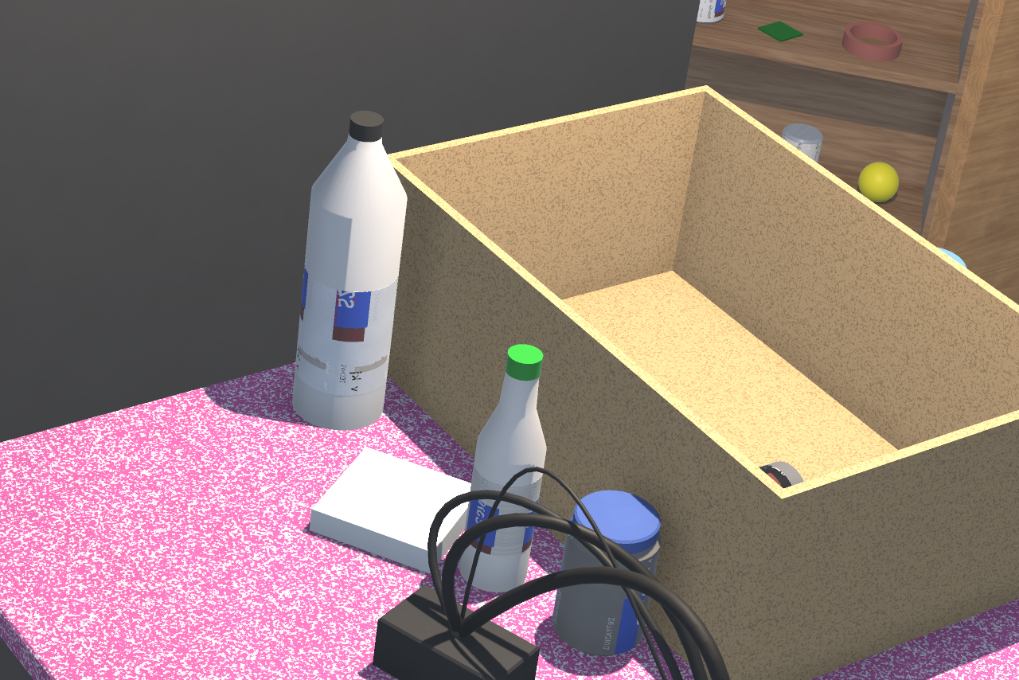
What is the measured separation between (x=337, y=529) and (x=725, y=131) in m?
0.635

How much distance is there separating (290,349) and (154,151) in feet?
1.174

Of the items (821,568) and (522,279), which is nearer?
(821,568)

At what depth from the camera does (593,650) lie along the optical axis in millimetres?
2127

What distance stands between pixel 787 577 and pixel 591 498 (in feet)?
0.603

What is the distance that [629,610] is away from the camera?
2.110 m

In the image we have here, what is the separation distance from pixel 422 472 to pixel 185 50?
0.565 meters

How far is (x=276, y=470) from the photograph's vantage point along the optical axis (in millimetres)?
2306

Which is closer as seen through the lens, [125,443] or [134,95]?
[125,443]

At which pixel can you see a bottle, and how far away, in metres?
[349,283], 2.284 metres

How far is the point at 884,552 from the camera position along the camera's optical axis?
210.9 cm

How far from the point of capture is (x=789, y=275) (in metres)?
2.532

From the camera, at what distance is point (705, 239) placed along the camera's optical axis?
2.632 m

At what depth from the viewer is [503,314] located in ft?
7.413

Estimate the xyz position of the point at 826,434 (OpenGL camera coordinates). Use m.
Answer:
(0.312, -0.093, -2.462)

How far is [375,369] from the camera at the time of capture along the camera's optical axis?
7.712ft

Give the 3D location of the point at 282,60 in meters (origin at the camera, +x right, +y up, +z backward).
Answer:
(-0.241, 0.296, -2.654)

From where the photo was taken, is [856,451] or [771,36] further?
[771,36]
